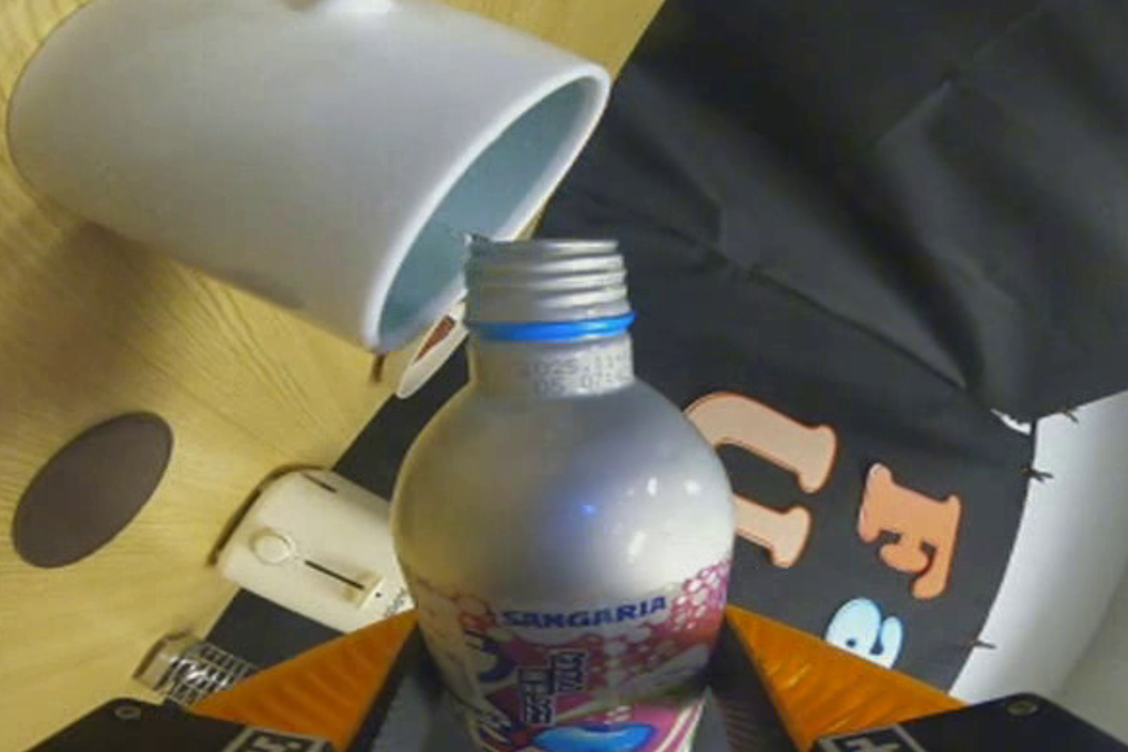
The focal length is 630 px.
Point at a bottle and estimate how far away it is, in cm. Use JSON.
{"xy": [564, 484], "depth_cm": 9.7}
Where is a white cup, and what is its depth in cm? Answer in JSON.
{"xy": [280, 118], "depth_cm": 7.2}
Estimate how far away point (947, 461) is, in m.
1.007
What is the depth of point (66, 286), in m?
0.121
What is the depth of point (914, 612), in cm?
93.1
